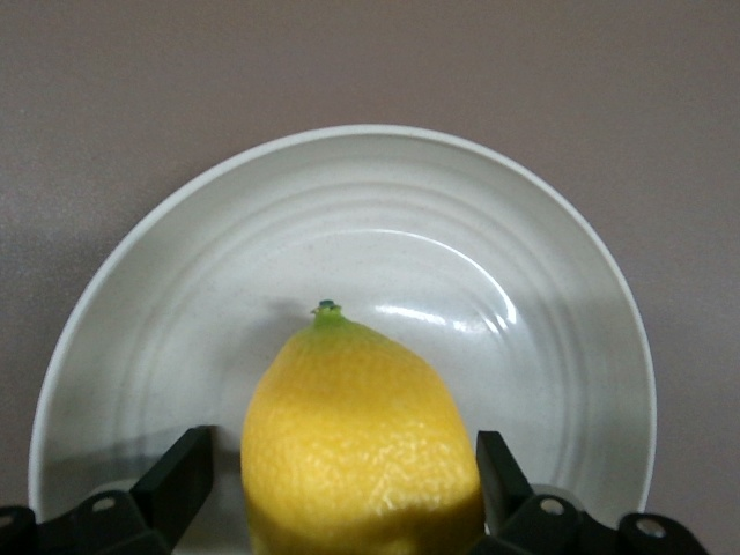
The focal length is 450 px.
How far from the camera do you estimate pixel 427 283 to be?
6.20 inches

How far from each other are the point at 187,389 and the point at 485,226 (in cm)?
11.1

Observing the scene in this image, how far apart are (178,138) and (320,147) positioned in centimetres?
5.0

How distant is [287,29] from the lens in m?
0.15

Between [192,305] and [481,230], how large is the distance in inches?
3.90

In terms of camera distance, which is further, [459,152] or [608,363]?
[608,363]

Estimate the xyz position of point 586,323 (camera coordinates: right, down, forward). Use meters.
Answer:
(0.080, 0.015, 0.167)

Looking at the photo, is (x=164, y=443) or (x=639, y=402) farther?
(x=639, y=402)

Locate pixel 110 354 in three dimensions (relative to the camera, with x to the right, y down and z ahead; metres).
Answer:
(-0.075, 0.021, 0.127)

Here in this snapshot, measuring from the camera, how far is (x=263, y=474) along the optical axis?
0.11 meters

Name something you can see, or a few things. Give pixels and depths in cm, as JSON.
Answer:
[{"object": "lemon", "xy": [357, 451], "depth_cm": 10.0}]

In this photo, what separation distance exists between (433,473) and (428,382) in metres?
0.02

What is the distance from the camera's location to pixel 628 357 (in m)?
0.17

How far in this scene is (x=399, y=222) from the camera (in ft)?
0.50

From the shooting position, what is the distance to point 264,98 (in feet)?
0.50

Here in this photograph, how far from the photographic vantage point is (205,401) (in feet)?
0.46

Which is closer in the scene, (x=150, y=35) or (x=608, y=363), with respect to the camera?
(x=150, y=35)

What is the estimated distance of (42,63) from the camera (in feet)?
0.44
